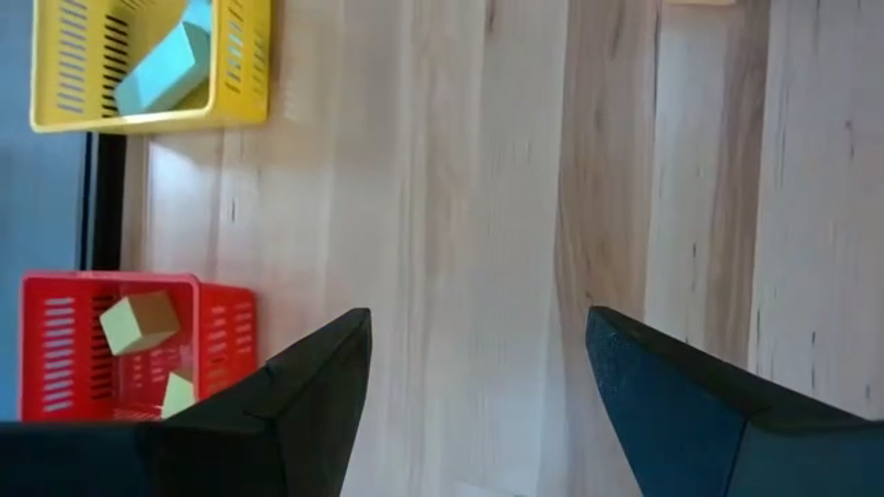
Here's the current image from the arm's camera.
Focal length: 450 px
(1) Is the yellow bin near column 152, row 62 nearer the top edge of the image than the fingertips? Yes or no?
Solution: Yes.
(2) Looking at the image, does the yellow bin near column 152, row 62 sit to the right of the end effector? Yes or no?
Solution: no
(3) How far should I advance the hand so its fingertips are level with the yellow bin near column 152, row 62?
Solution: Approx. 21.6 centimeters.
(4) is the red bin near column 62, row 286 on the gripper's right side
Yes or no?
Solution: no
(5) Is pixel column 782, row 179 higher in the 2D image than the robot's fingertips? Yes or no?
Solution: Yes.
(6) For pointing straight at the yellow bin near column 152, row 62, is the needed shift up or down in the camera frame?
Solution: Up, as the camera sees it.
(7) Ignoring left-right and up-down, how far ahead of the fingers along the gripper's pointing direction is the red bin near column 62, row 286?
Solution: That'd be 17.6 centimeters.
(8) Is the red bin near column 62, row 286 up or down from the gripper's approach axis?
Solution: The gripper should go down.
